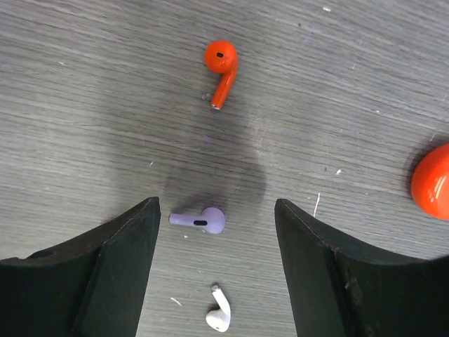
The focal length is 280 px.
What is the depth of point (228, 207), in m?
0.17
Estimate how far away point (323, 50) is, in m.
0.15
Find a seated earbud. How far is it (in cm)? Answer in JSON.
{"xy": [217, 319], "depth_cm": 18.5}
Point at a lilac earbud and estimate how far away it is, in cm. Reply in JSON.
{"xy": [212, 220], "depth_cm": 15.7}
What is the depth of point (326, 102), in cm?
15.6
